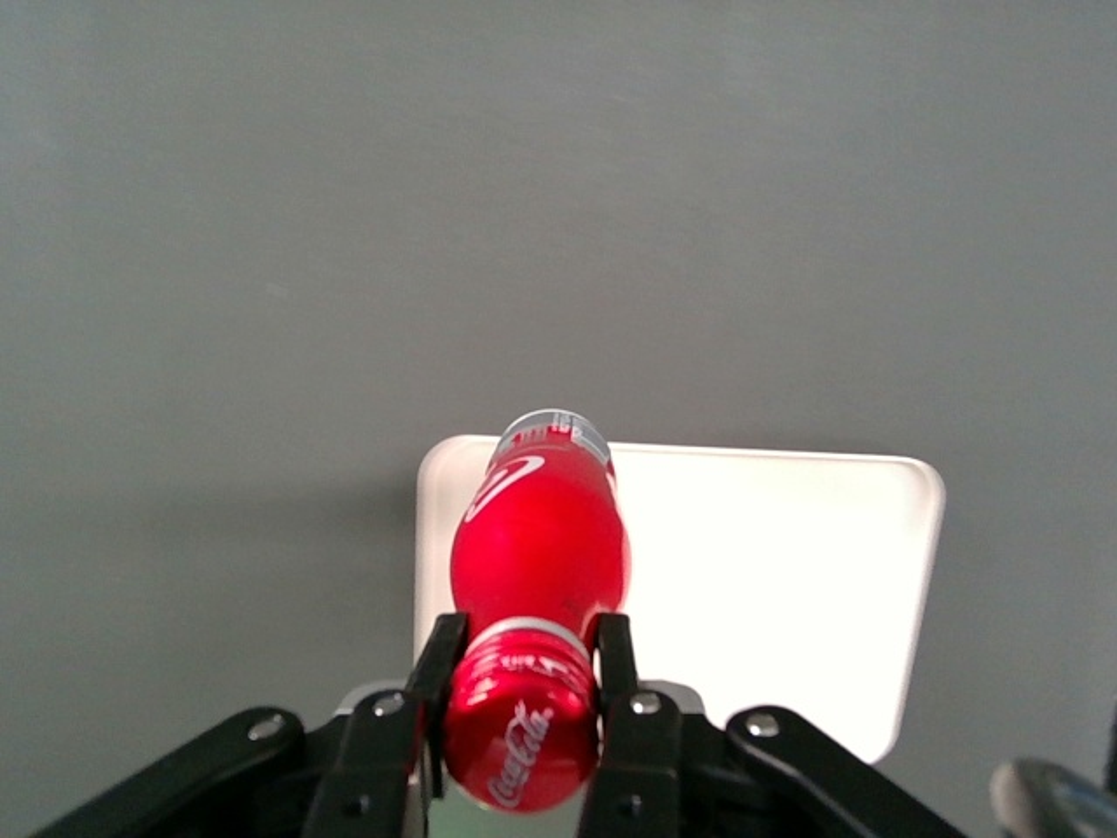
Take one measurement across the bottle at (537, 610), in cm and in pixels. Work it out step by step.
True size ≈ 3.2 cm
Endpoints: (457, 607), (599, 613)
Size in pixels = sqrt((599 - 457)^2 + (613 - 607)^2) = 142 px
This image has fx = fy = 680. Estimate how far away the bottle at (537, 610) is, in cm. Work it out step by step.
Distance from the camera = focal length * true size / size in pixels = 680 * 3.2 / 142 = 15.3 cm
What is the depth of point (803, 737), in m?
0.098
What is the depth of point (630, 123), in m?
0.425
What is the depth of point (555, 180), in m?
0.428
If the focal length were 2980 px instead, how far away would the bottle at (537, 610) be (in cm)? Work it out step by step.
Distance from the camera = focal length * true size / size in pixels = 2980 * 3.2 / 142 = 67.2 cm
